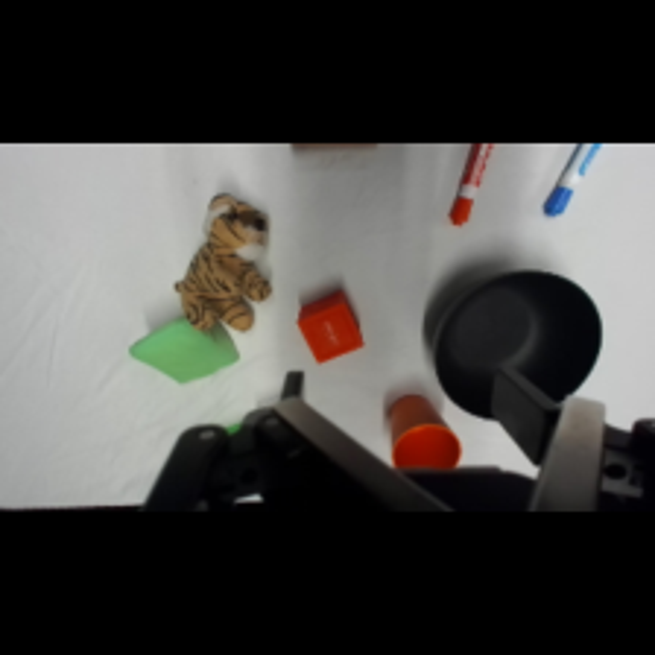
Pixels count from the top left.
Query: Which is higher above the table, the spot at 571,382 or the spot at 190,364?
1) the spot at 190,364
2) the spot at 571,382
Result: 2
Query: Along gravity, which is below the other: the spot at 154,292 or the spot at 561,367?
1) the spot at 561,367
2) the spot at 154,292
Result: 2
